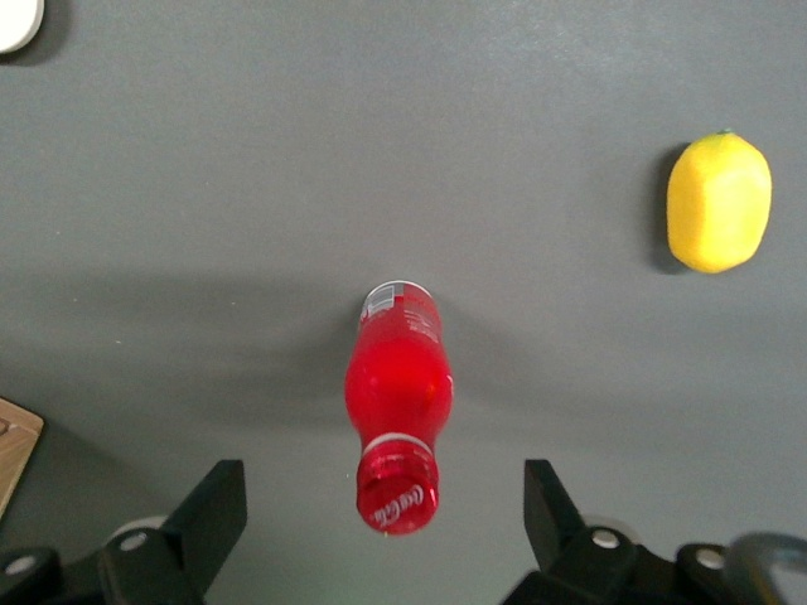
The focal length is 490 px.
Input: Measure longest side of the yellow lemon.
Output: Roughly 8.2 cm
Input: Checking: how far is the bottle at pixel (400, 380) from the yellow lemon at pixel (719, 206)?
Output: Roughly 21.0 cm
